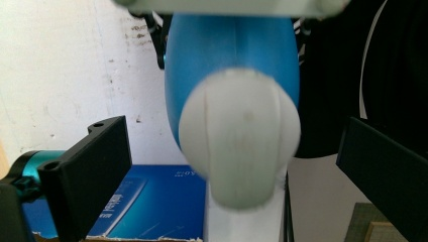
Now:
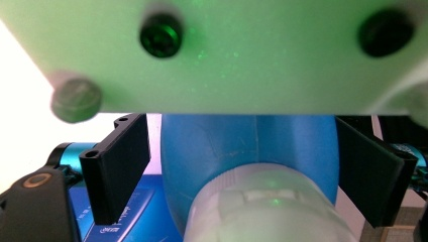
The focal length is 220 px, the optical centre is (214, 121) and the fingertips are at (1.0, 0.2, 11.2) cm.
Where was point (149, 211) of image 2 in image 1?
[143, 197]
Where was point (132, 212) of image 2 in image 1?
[126, 199]
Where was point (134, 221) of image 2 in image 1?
[128, 207]
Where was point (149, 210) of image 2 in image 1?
[143, 196]
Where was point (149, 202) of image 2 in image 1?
[143, 189]
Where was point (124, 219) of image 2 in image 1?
[117, 205]
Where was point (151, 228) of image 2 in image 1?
[145, 213]
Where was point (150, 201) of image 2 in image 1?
[144, 188]
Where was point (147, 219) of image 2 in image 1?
[141, 205]
